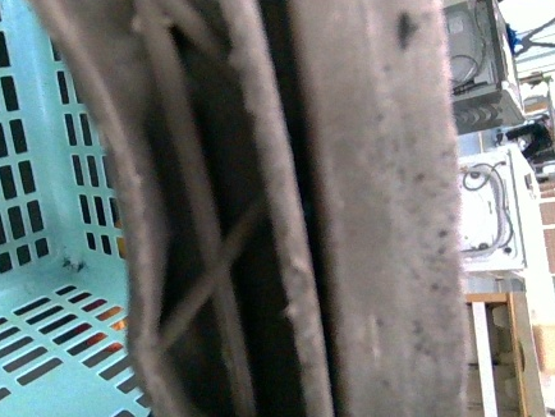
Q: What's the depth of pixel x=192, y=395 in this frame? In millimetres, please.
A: 62mm.
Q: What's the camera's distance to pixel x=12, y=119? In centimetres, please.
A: 15.4cm from the camera.
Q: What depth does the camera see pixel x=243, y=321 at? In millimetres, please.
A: Approximately 60mm.
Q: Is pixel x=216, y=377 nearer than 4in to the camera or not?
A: Yes.
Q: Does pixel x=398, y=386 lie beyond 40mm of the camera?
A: Yes.
